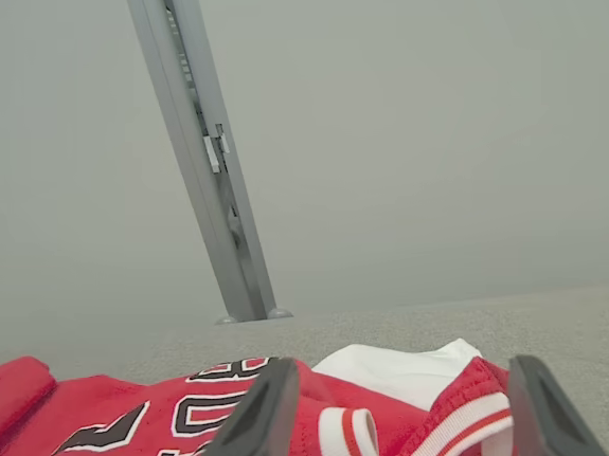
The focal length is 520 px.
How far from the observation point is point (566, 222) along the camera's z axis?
0.65m

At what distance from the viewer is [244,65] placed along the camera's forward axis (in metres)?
0.68

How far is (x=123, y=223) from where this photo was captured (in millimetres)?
765

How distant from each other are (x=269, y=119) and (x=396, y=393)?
0.48 metres

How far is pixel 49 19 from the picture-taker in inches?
27.32

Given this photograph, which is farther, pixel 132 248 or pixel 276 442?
pixel 132 248

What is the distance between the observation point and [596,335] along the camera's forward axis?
0.33 metres

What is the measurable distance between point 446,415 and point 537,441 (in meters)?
0.14

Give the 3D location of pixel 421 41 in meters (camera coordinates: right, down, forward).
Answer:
(0.133, -0.210, 0.629)

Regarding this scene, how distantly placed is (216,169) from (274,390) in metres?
0.66

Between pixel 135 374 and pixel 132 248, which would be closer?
pixel 135 374

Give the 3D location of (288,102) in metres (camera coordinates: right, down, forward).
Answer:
(-0.017, -0.148, 0.681)

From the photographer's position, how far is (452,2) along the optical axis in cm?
61.0

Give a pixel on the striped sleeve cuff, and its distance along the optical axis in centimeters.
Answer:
(458,440), 19.2 centimeters

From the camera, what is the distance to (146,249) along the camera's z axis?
0.77 meters

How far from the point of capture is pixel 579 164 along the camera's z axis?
2.067 ft

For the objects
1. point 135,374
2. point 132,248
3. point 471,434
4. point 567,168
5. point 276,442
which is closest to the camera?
point 276,442

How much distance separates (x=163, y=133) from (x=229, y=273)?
19.7 centimetres
